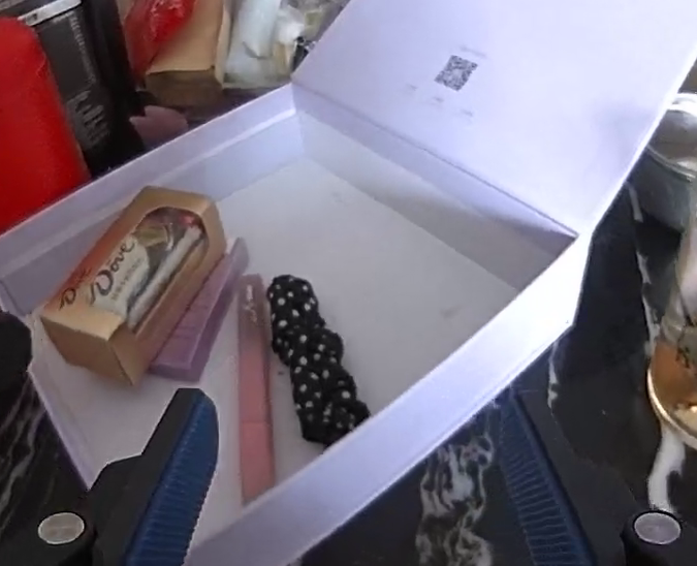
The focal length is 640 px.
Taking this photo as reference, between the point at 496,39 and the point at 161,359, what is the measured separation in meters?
0.24

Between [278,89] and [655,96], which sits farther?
[278,89]

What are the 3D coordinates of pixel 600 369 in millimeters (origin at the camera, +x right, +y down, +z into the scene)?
(119, 42, 285)

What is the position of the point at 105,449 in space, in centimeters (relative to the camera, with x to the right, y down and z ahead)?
(-11.5, 8.1, 28.1)

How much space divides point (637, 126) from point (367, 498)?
20.2 centimetres

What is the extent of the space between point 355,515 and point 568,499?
18.2cm

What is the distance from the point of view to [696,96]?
13.53 inches

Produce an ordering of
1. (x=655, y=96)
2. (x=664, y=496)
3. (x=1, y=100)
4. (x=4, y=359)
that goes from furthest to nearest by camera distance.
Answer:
(x=1, y=100)
(x=655, y=96)
(x=664, y=496)
(x=4, y=359)

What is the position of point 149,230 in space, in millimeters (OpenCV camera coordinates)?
(-99, -25, 303)

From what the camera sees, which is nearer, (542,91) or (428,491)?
(428,491)

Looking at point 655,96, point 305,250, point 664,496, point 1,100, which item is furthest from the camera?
point 305,250

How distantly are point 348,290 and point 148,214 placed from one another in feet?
0.37

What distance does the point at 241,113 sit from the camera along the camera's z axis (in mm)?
382

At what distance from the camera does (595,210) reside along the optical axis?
10.41 inches

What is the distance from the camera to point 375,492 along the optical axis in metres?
0.25

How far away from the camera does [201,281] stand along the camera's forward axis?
1.063 ft

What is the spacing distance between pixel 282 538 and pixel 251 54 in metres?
0.33

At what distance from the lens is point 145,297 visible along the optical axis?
283 mm

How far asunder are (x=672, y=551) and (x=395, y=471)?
0.19 m

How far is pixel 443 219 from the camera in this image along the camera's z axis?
342 millimetres

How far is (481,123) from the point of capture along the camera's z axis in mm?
307

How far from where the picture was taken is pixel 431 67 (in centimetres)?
33.5

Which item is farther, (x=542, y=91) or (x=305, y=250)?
(x=305, y=250)
